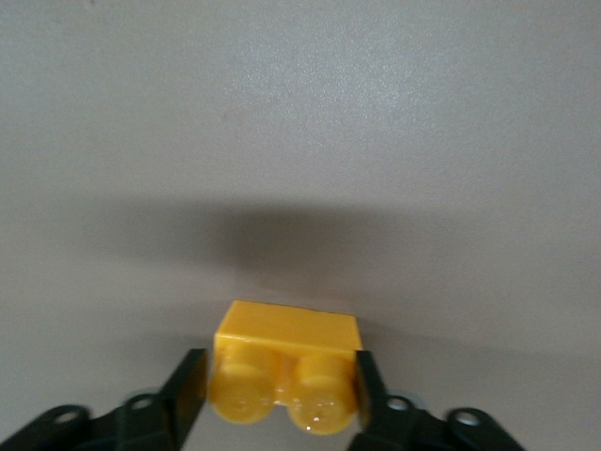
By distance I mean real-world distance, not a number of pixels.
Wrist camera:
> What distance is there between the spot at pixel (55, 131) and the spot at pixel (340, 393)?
17.1 centimetres
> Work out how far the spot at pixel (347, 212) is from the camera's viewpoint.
17.3 centimetres
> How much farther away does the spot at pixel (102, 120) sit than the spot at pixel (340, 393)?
3.2 centimetres
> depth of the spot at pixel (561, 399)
19.1 centimetres
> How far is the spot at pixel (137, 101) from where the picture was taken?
16.5 centimetres
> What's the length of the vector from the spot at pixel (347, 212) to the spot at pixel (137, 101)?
10.9 centimetres
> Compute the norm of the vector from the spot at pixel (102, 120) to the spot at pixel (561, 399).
27.0 centimetres
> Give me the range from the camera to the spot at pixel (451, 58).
15.9 centimetres
